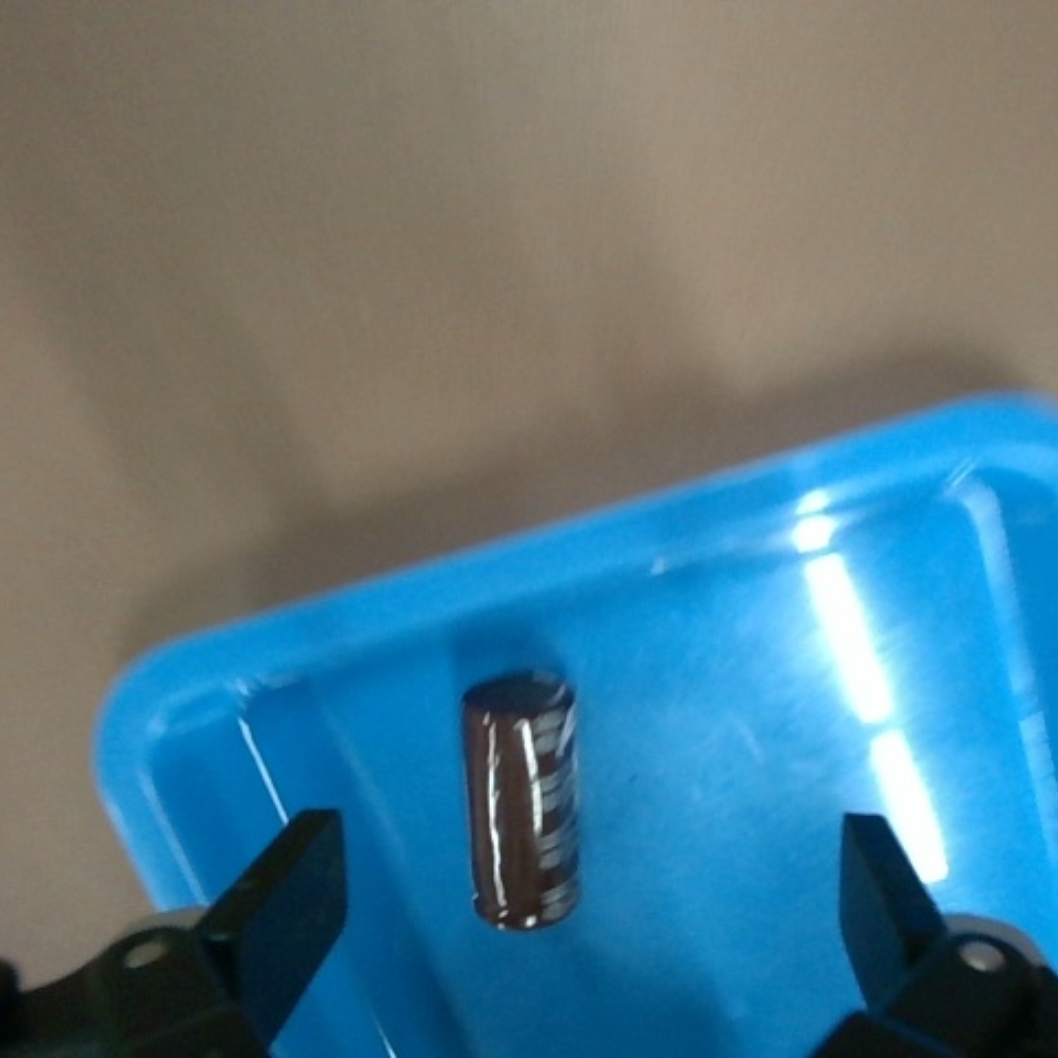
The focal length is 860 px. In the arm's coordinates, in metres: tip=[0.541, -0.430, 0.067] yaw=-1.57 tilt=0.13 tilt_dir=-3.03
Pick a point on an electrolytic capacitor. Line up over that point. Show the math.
Electrolytic capacitor: pixel (521, 799)
Where the gripper would land: (604, 708)
Offset right in the image ≈ -0.020 m
Offset up in the image ≈ -0.013 m
Image right, in the arm's axes = (cos(yaw), sin(yaw)) = (cos(-1.57), sin(-1.57)) = (0.001, -1.000)
Image up, in the arm's axes = (-sin(yaw), cos(yaw)) = (1.000, 0.001)
Move = offset right × image right + offset up × image up = -0.020 × (0.001, -1.000) + (-0.013) × (1.000, 0.001) = (-0.013, 0.020) m
New position = tip + move = (0.541, -0.430) + (-0.013, 0.020) = (0.528, -0.410) m
Length of the move = √((-0.013)² + 0.020²) = 0.024 m
Lined up to begin with (within 0.02 m)? 0.024 ≥ 0.02, so no
